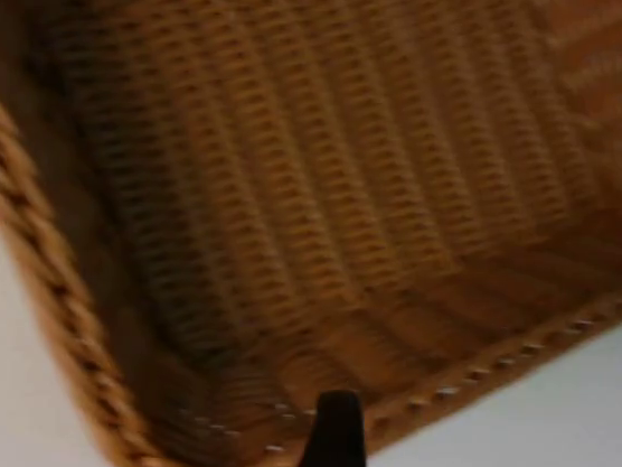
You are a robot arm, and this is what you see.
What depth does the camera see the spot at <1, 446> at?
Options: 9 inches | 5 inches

9 inches

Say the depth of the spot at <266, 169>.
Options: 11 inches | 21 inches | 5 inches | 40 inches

11 inches

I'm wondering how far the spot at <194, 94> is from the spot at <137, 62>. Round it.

1 inch

